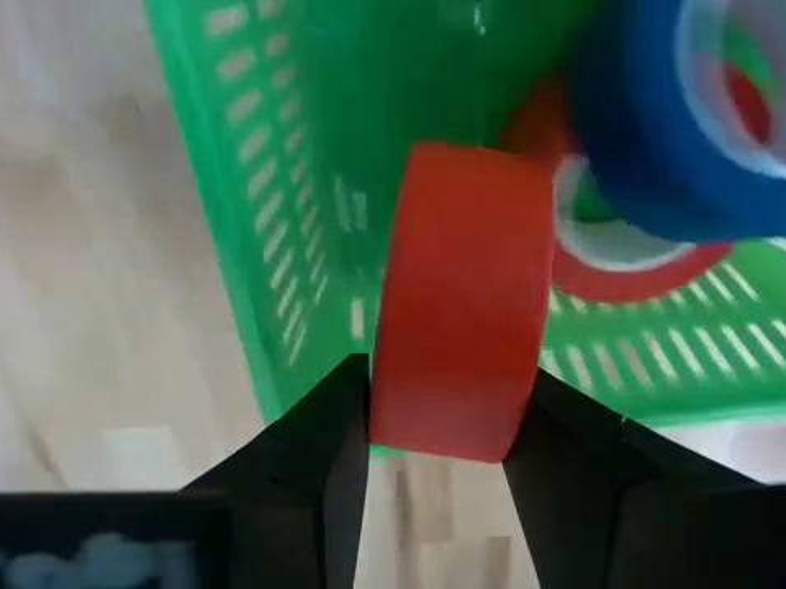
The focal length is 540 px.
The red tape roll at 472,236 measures 2.5 cm across.
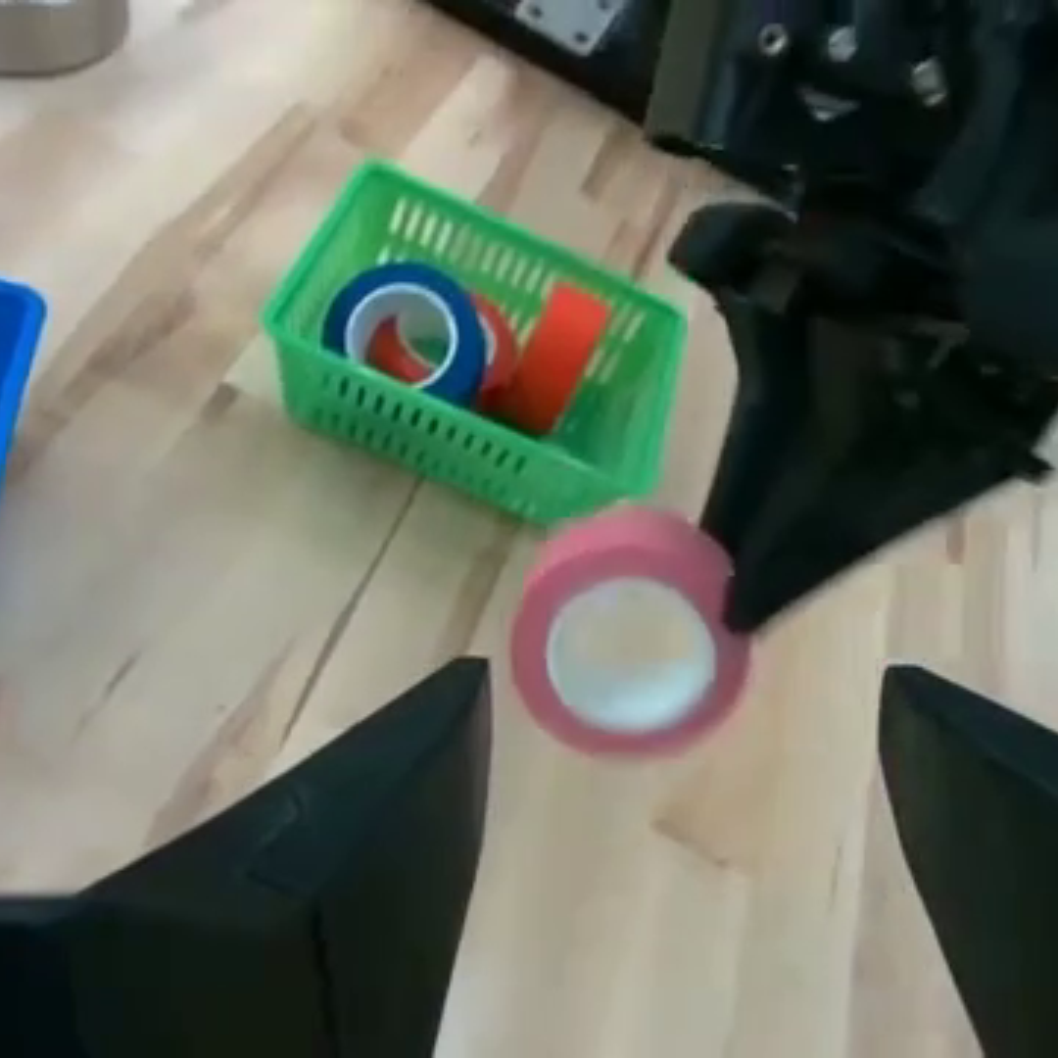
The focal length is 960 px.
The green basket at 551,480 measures 16.4 cm across.
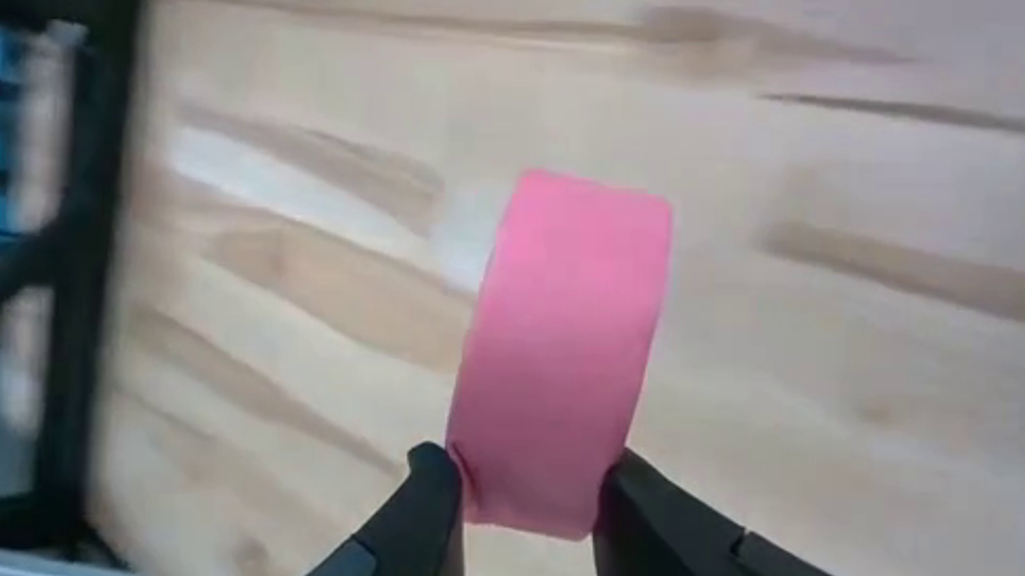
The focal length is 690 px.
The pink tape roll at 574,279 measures 2.4 cm across.
